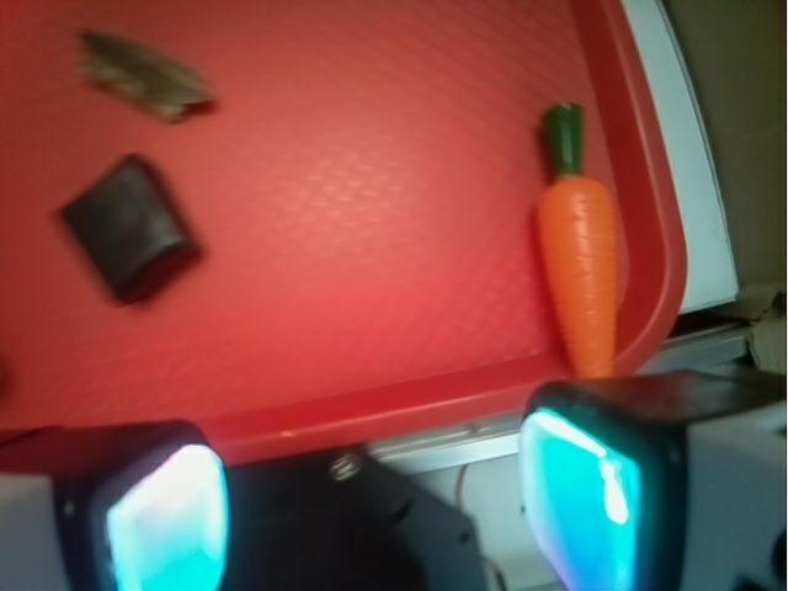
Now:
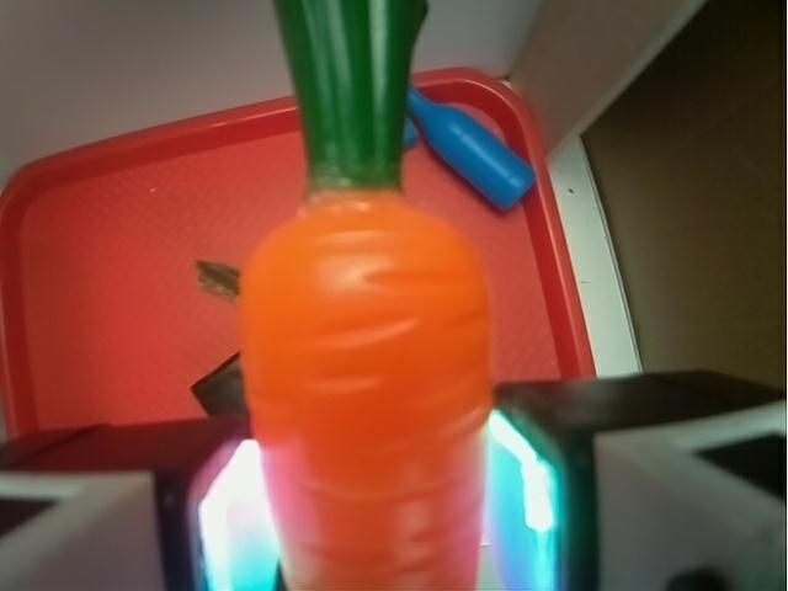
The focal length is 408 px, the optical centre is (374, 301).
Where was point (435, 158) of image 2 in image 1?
out of view
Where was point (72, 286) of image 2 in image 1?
out of view
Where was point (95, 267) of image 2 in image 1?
out of view
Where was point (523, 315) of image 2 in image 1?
[532, 100]
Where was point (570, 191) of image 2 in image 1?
out of view
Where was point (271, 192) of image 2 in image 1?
out of view
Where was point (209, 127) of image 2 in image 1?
out of view
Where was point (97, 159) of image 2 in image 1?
out of view
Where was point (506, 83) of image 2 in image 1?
out of view
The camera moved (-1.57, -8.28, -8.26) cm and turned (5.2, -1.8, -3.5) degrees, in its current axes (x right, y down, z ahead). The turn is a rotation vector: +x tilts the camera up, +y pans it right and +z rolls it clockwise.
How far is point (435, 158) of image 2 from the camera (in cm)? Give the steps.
Same point in image 1: out of view, so can't triangulate
Depth ≈ 28.1 cm
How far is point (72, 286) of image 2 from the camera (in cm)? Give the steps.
Same point in image 1: out of view, so can't triangulate
Depth ≈ 27.9 cm
